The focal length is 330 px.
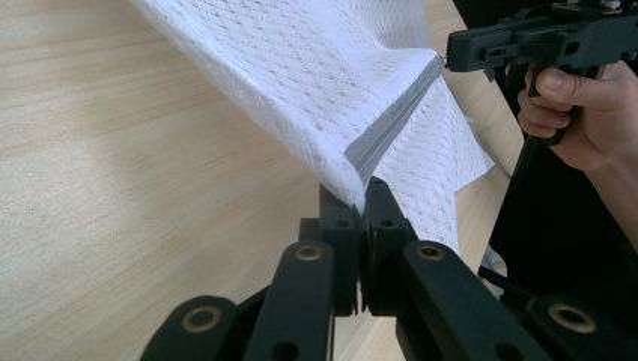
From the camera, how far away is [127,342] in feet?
0.32

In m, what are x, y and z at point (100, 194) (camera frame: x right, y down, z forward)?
(-0.071, 0.005, 0.106)

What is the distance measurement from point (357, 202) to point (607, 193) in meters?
0.33

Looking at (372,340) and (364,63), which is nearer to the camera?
(372,340)

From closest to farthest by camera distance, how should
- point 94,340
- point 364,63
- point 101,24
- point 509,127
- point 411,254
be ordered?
1. point 411,254
2. point 94,340
3. point 101,24
4. point 364,63
5. point 509,127

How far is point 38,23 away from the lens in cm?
11.0

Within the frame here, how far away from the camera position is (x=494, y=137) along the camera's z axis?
0.41 metres

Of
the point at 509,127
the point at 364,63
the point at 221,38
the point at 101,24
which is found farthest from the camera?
the point at 509,127

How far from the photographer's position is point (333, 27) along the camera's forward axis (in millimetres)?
211

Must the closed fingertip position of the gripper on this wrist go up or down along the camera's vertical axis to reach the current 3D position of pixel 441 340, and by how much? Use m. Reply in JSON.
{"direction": "down", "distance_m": 0.020}

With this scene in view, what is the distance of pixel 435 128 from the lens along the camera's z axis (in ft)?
0.83

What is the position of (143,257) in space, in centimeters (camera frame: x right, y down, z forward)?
(-5.8, 2.6, 10.9)

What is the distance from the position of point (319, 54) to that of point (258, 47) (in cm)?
4.3

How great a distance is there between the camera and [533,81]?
0.25 m

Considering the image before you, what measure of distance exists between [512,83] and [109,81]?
0.975 feet

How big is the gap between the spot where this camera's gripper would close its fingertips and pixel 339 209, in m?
0.02

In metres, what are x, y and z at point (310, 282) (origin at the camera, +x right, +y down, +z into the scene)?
(-0.001, 0.020, 0.062)

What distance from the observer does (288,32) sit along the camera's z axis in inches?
7.08

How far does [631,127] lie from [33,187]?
1.180 feet

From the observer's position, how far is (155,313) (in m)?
0.11

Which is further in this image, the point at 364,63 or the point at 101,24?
the point at 364,63

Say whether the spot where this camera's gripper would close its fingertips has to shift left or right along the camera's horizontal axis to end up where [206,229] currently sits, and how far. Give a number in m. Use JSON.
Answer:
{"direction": "left", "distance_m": 0.054}

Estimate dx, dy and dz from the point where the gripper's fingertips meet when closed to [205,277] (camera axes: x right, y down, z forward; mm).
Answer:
(-52, 30, 8)

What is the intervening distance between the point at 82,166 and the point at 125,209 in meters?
0.02

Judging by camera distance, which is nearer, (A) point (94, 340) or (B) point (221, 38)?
(A) point (94, 340)

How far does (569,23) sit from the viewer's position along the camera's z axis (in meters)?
0.22

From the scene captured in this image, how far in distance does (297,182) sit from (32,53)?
111 mm
